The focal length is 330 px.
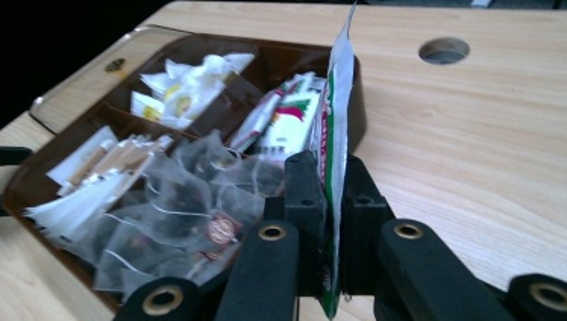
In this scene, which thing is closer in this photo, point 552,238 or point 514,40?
point 552,238

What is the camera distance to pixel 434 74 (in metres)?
0.323

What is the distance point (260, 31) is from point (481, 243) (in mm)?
399

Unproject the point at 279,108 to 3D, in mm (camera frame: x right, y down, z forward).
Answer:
(-3, -46, 289)

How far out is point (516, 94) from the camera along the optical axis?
0.915 feet

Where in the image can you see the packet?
(334,115)

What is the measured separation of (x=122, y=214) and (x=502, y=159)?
287 mm

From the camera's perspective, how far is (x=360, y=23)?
16.48 inches

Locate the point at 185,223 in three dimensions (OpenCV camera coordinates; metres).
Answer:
(-0.064, 0.041, 0.220)

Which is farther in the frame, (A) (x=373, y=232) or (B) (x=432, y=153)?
(B) (x=432, y=153)

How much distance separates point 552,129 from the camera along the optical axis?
0.814 feet

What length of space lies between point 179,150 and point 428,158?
7.94 inches

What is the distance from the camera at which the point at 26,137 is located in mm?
471

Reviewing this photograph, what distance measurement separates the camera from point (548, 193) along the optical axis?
0.220 m

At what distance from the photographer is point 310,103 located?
26.6 cm

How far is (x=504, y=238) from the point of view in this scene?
0.211 m

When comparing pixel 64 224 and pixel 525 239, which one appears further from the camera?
pixel 64 224

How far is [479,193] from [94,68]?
583 millimetres
